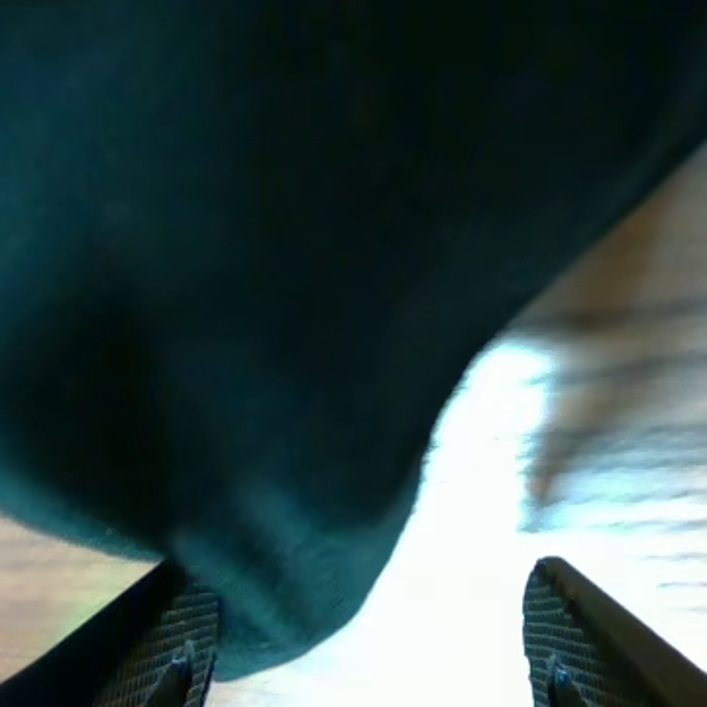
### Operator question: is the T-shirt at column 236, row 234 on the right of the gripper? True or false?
false

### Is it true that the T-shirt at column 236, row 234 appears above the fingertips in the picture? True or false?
true

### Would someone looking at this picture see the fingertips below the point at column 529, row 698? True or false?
false

